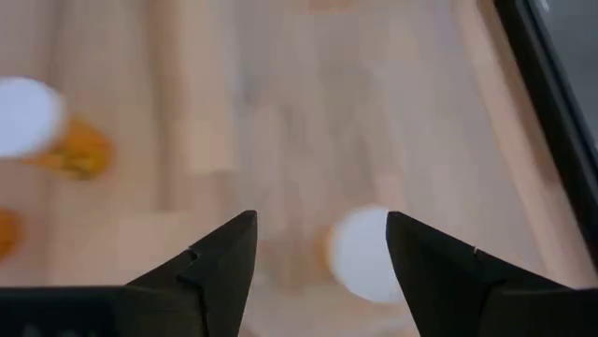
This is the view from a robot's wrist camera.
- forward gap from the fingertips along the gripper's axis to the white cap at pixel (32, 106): 68 millimetres
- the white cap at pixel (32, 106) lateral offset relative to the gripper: Left: 153 millimetres
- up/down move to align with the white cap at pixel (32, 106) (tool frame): Up: 31 millimetres
